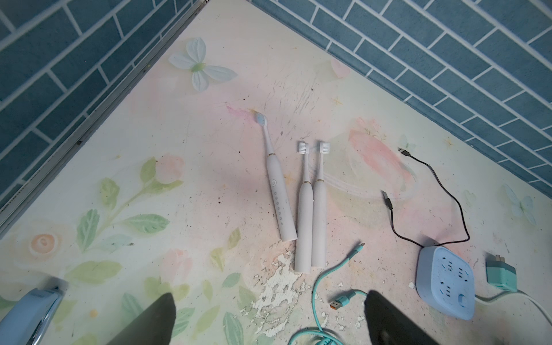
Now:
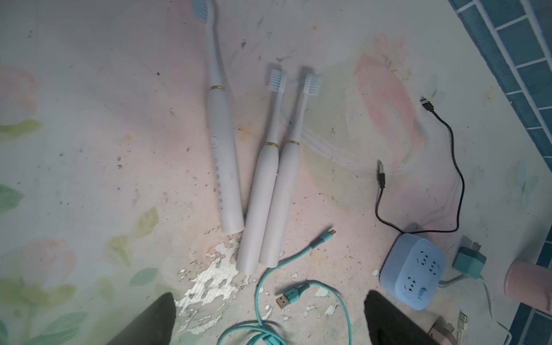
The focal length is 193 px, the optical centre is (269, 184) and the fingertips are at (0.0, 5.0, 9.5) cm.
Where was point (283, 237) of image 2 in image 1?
[325, 247]
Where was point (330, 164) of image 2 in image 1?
[347, 195]
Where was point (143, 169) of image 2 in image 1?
[231, 204]
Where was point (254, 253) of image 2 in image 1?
[307, 256]
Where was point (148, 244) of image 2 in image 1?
[234, 254]
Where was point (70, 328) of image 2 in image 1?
[183, 321]
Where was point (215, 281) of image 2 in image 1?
[280, 286]
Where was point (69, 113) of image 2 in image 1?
[196, 175]
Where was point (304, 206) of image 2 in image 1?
[336, 225]
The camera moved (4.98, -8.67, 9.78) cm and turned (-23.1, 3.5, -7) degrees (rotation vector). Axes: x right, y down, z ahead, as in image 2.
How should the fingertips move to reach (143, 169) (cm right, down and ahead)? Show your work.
In image 1: (231, 204)
Lens distortion: small
With the camera's turn undone = (231, 204) rotated by (23.1, -3.5, 7) degrees = (219, 118)
Shift in x = 219 - 143 = 76 px
Pixels from centre = 219 - 269 = -50 px
Depth = (focal length × move right - pixels from centre × move ahead) / shift = (193 × 4.98 - (-50) × 9.78) / 76 = (961.14 - (-489)) / 76 = 1450.14 / 76 = 19.1 cm
Right of the camera = (x - centre x) × depth / focal length = (143 - 269) × 19.1 / 193 = -12.5 cm
Down from the camera = (y - centre y) × depth / focal length = (169 - 184) × 19.1 / 193 = -1.5 cm
From the fingertips = (right, down, depth) - fingertips = (-12.5, -1.5, 19.1) - (0.0, 5.0, 9.5) = (-12.5, -6.5, 9.6) cm
Between the fingers? no
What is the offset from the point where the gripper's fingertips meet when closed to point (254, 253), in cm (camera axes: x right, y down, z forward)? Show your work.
In image 1: (307, 256)
Lens distortion: small
With the camera's turn undone = (307, 256) rotated by (23.1, -3.5, 7) degrees = (289, 178)
Shift in y = 178 - 253 = -75 px
Pixels from centre = 178 - 184 = -6 px
Depth = (focal length × move down - pixels from centre × move ahead) / shift = (193 × (-8.67) - (-6) × 9.78) / (-75) = (-1673.31 - (-58.68)) / (-75) = -1614.63 / (-75) = 21.5 cm
Right of the camera ≈ -1.6 cm
Down from the camera ≈ 7.1 cm
From the fingertips = (right, down, depth) - fingertips = (-1.6, 7.1, 21.5) - (0.0, 5.0, 9.5) = (-1.6, 2.1, 12.0) cm
Between the fingers? no
